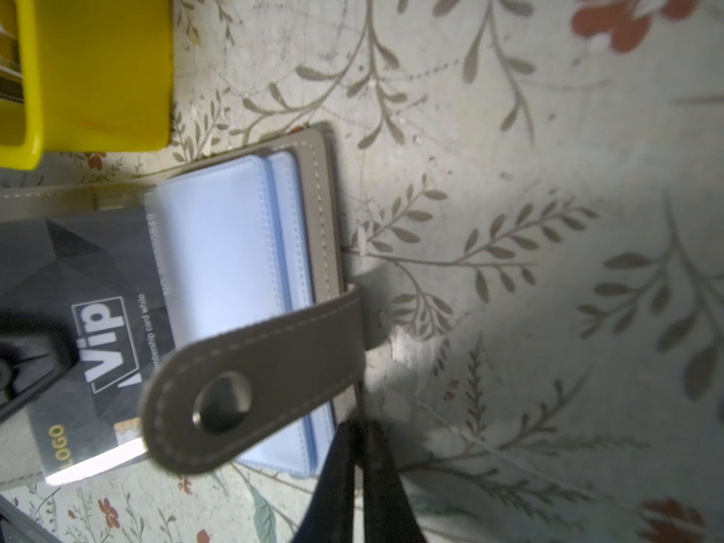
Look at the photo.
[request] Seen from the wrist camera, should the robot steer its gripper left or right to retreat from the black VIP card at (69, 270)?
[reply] right
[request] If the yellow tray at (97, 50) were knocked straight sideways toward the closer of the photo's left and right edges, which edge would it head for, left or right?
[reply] left
